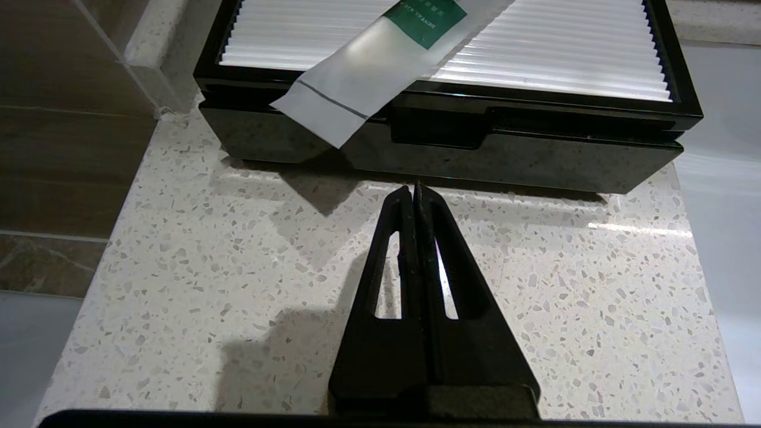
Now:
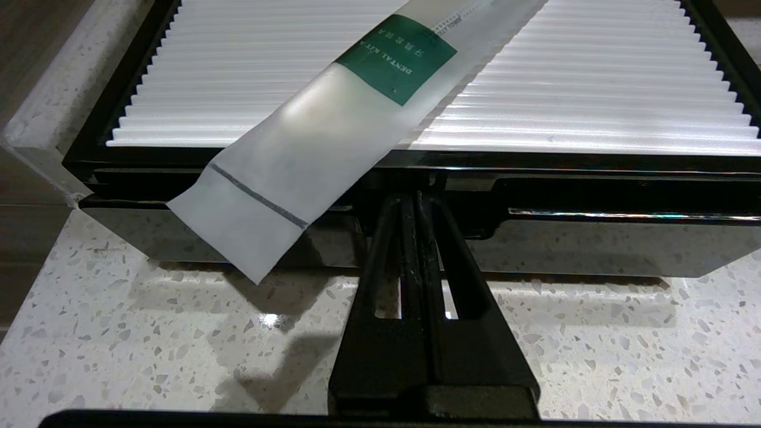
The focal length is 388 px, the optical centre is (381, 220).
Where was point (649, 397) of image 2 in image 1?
[579, 272]
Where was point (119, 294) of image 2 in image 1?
[202, 183]
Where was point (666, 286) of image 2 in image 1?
[604, 203]
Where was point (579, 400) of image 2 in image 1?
[531, 271]
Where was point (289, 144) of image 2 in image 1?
[352, 70]
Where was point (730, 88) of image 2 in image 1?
[657, 54]
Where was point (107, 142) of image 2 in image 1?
[219, 62]
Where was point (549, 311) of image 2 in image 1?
[518, 214]
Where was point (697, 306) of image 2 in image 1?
[624, 217]
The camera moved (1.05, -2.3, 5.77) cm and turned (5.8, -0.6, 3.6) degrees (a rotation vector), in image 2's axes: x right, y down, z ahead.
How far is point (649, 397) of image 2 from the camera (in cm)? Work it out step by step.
Match in image 1: (579, 272)
Lens distortion: small
Without the rotation = (579, 272) rotated by (-5.8, 0.6, -3.6) degrees = (592, 300)
Parallax in y = 300 - 397 = -97 px
Pixels from centre = 300 - 220 = 80 px
Depth = (focal length · move down - pixels from centre · move ahead) / parallax = (388 · (-2.3) - 80 · 5.77) / (-97) = (-892.4 - 461.6) / (-97) = -1354 / (-97) = 14.0 cm
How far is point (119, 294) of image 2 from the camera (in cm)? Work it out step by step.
Match in image 1: (202, 183)
Lens distortion: small
Without the rotation = (202, 183) rotated by (-5.8, 0.6, -3.6) degrees = (207, 234)
Parallax in x = 207 - 119 = 88 px
Pixels from centre = 207 - 381 = -174 px
Depth = (focal length · move right - pixels from centre · move ahead) / parallax = (388 · 1.05 - (-174) · 5.77) / 88 = (407.4 - (-1003.98)) / 88 = 1411.38 / 88 = 16.0 cm
